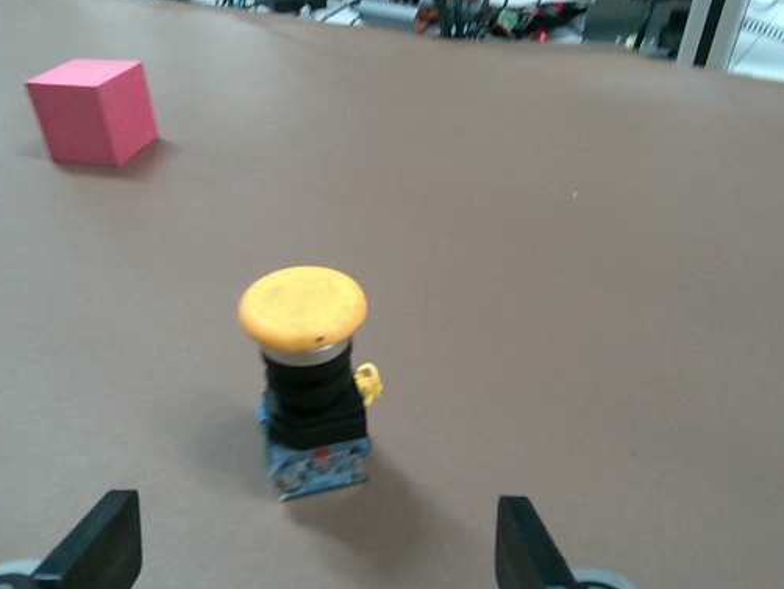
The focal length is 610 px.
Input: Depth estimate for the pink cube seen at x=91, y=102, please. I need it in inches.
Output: approx. 16.2 in
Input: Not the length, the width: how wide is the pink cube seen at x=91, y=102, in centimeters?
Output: approx. 8.0 cm
